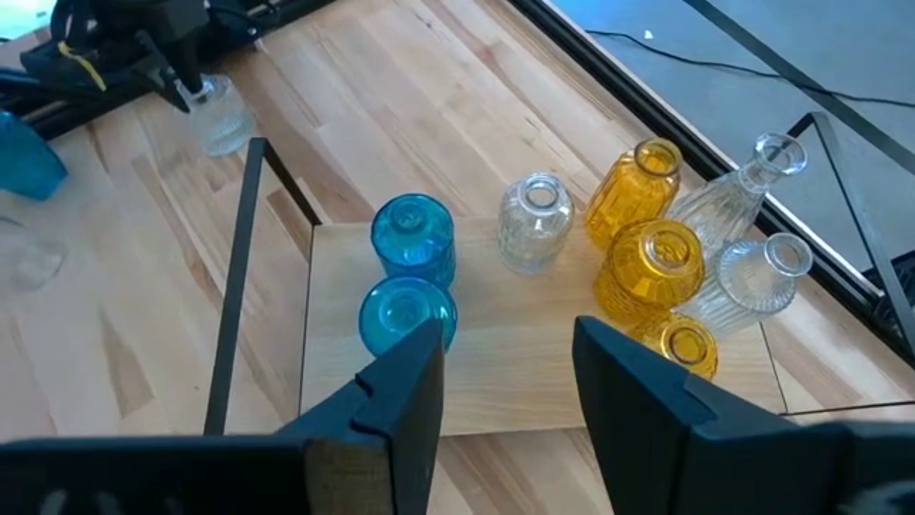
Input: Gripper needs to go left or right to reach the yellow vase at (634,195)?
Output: Right, no doubt.
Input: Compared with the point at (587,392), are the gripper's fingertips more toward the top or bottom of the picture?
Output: The gripper's fingertips are closer to the top edge than the point at (587,392).
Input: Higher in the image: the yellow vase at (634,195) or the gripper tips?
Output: The yellow vase at (634,195) is higher in the image.
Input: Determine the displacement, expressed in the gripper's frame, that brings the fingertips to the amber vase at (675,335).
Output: The hand-frame displacement from the fingertips to the amber vase at (675,335) is 12.9cm to the right, 10.2cm down and 17.8cm forward.
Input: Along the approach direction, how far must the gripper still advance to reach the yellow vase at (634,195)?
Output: Still 26.4cm.
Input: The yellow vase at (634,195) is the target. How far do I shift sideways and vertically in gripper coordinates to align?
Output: Move the gripper 12.0cm to the right and 2.6cm down.
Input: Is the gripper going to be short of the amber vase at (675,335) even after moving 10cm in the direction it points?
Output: Yep
